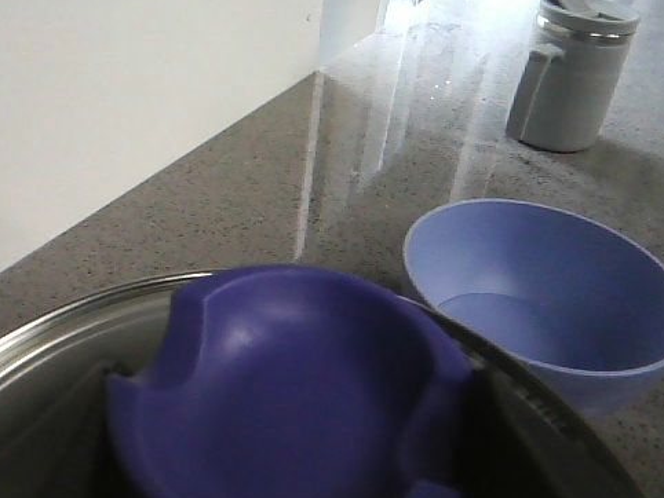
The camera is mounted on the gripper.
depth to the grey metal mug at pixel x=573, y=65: 591 mm
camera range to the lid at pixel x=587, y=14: 597 mm
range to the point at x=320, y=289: 129 mm
